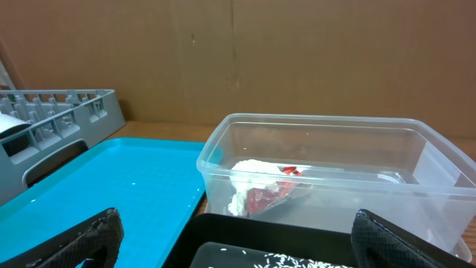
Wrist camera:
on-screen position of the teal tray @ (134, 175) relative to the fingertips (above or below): above
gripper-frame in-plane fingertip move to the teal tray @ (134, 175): 19 cm left / 19 cm down
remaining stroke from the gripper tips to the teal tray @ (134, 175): 31 cm
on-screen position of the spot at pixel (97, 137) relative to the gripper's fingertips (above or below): above
